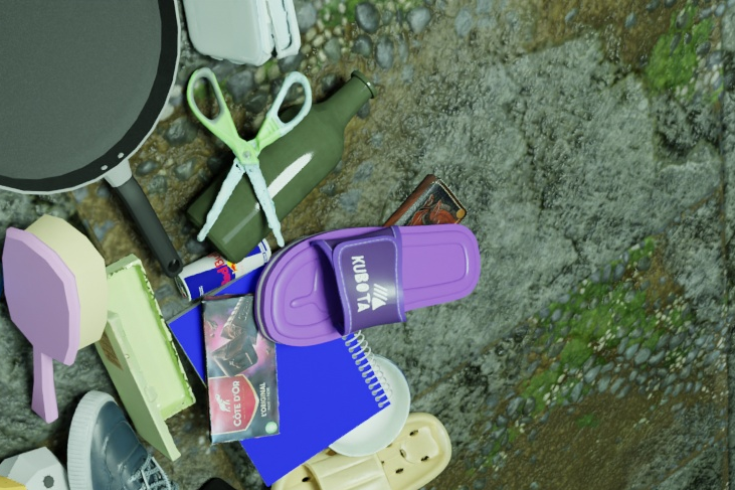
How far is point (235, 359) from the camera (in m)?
0.921
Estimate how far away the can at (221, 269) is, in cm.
90.2
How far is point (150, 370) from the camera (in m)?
0.853
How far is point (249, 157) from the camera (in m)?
0.799
